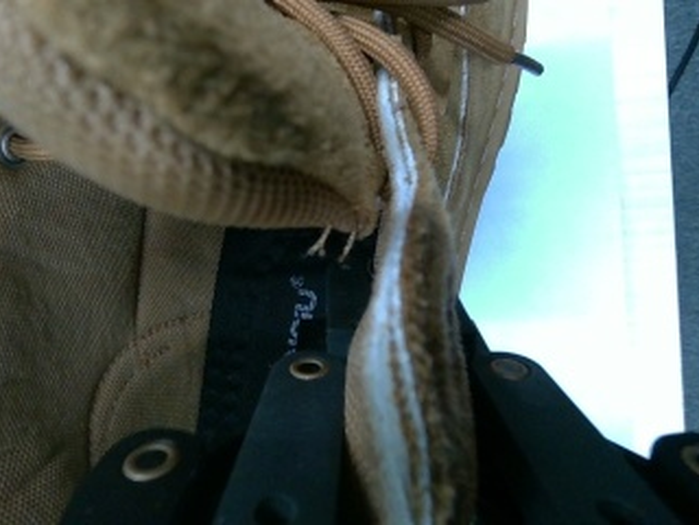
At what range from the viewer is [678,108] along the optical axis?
86.9 centimetres

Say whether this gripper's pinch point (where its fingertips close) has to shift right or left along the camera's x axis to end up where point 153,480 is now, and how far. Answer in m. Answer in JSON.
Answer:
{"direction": "left", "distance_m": 0.029}

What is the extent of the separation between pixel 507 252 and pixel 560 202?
0.147ft

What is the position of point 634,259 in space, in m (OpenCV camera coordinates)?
(0.181, -0.002, 0.305)

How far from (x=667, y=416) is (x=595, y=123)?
19.2cm

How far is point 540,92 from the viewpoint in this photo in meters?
0.304

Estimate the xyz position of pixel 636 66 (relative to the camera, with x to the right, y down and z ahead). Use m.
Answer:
(0.179, -0.122, 0.299)

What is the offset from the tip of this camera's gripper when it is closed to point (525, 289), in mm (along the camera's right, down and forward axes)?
(108, 11, 198)

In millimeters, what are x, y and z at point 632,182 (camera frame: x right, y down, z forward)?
(180, -51, 304)

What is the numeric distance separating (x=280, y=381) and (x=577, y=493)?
42 mm

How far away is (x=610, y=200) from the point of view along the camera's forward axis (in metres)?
0.297

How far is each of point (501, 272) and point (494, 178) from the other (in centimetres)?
6.2

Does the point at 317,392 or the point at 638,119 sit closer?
the point at 317,392

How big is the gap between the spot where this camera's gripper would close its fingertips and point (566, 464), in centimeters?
6.3

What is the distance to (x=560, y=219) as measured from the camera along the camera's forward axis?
30.4cm

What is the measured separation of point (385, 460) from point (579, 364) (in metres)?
0.285

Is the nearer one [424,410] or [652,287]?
[424,410]

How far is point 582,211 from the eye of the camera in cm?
30.1

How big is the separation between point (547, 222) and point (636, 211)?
5.7 centimetres

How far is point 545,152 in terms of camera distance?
0.305 meters

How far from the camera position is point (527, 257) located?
1.016 feet

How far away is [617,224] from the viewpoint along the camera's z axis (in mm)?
297

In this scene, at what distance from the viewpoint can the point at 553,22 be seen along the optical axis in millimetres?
301

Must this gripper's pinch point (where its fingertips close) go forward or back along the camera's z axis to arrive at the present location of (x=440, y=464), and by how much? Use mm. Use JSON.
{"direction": "back", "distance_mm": 52}

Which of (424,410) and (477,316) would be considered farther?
(477,316)
